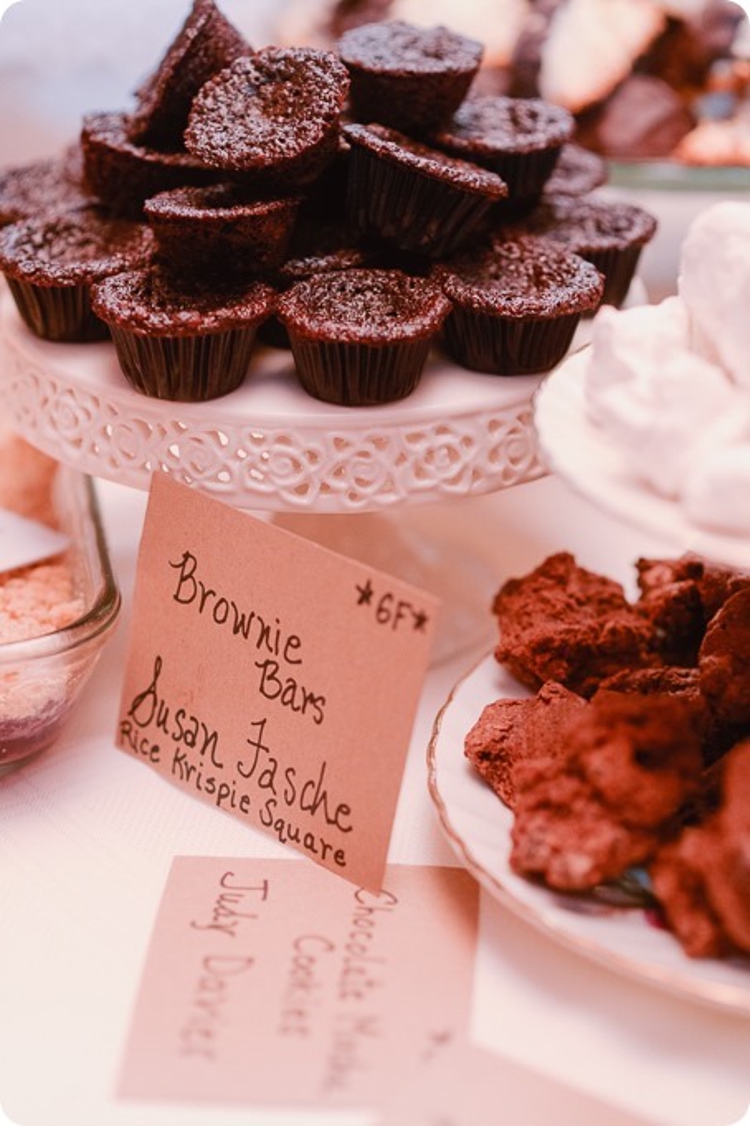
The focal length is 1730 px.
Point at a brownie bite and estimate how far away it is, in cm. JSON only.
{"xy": [182, 331], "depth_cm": 44.4}
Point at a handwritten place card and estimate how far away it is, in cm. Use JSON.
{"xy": [273, 677], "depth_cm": 44.5}
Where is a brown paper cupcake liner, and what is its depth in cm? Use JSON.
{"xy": [185, 364], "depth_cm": 45.1}
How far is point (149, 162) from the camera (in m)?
0.484
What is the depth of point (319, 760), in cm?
43.7
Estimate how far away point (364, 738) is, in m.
0.427
